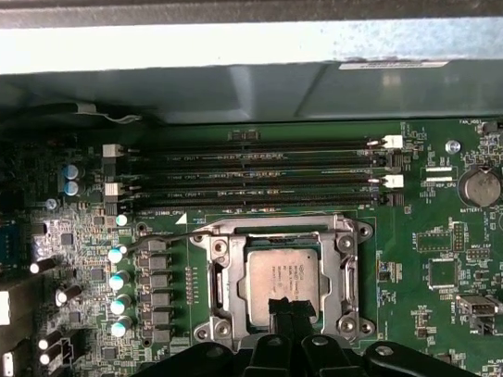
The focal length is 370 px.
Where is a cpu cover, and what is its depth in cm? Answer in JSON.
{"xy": [233, 276], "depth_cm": 20.0}
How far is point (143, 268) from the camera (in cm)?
20.7
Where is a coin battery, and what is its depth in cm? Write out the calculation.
Pixel: (480, 188)
Opposite edges: (480, 165), (480, 207)
Size in pixels = 207 - 165 = 42 px
Physical size ≈ 2.3 cm
Depth = focal length · physical size / size in pixels = 370 · 2.3 / 42 = 20.3 cm
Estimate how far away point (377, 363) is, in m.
0.101
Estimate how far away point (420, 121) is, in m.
0.208
